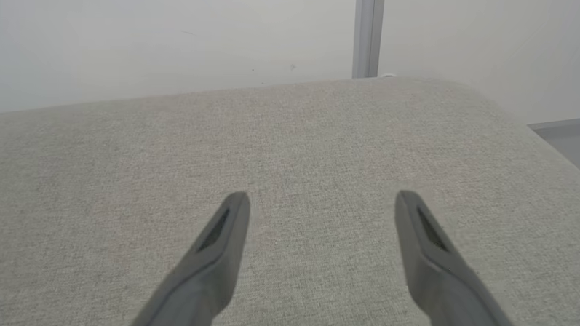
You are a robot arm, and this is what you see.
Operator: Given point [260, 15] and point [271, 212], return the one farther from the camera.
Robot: point [260, 15]
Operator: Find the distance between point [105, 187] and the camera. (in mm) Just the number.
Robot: 263
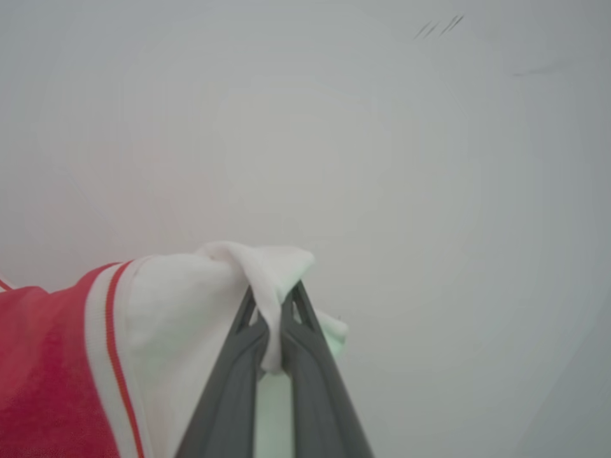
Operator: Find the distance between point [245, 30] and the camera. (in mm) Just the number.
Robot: 328
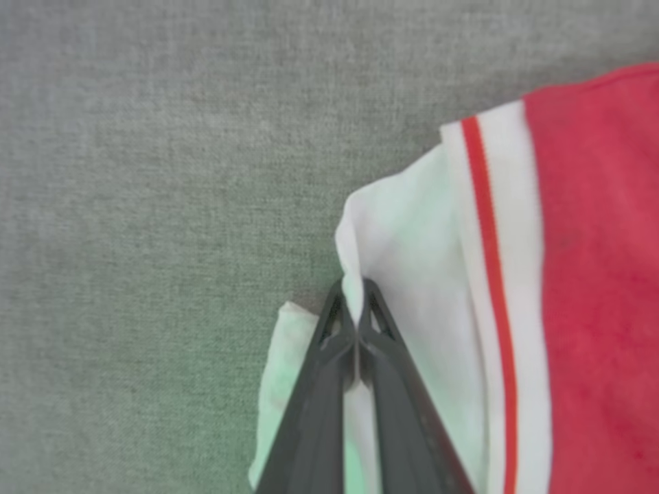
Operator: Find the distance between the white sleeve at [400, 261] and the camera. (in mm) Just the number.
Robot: 97
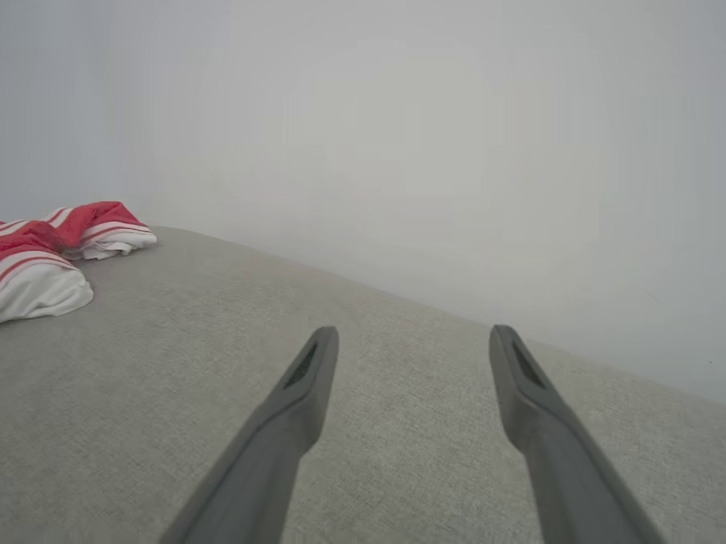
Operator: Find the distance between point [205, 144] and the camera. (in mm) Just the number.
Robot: 729
